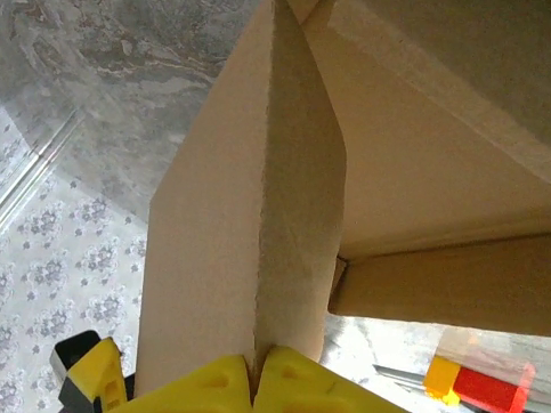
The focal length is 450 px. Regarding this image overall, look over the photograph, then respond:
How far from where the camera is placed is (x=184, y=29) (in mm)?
226

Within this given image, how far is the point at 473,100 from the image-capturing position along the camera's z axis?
100 millimetres

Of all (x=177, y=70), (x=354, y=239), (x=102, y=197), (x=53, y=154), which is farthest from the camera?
(x=102, y=197)

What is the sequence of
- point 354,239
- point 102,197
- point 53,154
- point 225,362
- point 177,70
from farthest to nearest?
1. point 102,197
2. point 53,154
3. point 354,239
4. point 177,70
5. point 225,362

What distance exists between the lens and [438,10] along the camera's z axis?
100mm

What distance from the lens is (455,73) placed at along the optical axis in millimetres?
96

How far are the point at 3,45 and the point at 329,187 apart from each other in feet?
1.242

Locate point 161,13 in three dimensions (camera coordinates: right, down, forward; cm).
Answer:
(-5.9, -9.9, 22.5)

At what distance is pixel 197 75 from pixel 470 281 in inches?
7.51

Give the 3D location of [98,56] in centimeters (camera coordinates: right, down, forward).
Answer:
(-12.3, -10.5, 30.2)

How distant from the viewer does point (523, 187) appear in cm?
19.5

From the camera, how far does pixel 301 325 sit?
0.111 m

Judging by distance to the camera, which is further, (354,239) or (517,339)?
(517,339)

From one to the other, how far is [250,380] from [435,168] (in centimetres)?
15.9

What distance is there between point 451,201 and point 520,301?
2.19 inches

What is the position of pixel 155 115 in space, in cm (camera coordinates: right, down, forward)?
(-9.4, -7.1, 34.4)

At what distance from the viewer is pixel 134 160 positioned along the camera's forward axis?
0.475 metres

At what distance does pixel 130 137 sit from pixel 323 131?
1.094ft

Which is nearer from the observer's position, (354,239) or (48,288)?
(354,239)

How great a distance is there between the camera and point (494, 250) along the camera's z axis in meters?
0.239

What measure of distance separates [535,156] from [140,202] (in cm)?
60.1

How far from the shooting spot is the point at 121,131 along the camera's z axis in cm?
41.8

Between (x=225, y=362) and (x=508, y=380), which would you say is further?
(x=508, y=380)
